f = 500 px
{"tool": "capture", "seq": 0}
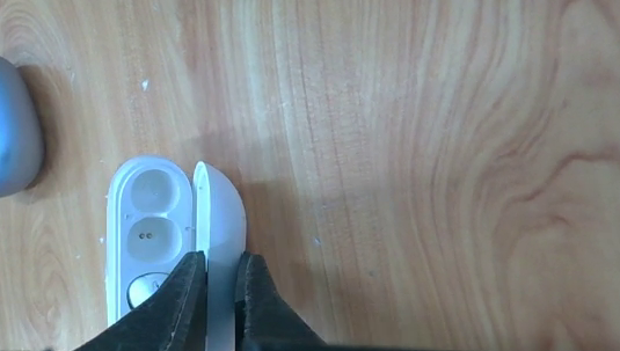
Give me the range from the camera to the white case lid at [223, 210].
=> The depth is 13.7 cm.
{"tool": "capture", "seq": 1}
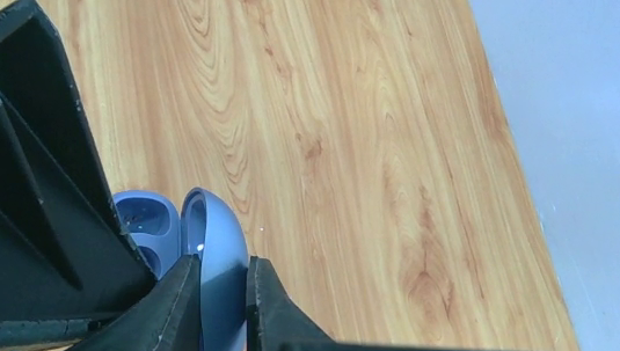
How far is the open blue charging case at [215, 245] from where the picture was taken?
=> Close to 13.9 cm.
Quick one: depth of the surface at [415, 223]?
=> The camera is 51.0 cm from the surface at [415, 223].
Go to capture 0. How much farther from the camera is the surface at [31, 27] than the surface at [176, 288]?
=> 10.3 cm.
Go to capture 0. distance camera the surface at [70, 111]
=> Roughly 20.1 cm from the viewpoint.
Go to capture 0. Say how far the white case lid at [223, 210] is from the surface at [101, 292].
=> The distance is about 9.3 cm.
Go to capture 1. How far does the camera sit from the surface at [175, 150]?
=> That's 44.3 cm.
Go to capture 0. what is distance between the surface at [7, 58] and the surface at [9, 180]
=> 6.4 cm or so.
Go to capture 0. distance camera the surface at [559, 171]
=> Around 13.7 cm.
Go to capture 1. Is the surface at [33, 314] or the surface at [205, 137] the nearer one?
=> The surface at [33, 314] is closer.
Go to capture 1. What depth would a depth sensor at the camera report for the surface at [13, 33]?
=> Its depth is about 8.5 cm.
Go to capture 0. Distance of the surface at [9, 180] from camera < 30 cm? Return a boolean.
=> true
